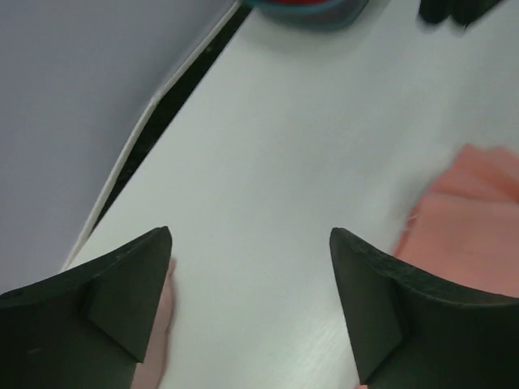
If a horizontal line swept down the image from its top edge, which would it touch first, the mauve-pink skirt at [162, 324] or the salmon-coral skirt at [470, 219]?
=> the salmon-coral skirt
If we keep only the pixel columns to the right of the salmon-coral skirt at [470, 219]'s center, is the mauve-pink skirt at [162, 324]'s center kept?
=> no
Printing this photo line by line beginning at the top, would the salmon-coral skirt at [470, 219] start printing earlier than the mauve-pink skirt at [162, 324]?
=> yes
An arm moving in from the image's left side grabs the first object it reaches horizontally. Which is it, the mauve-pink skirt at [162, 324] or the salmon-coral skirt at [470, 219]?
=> the mauve-pink skirt
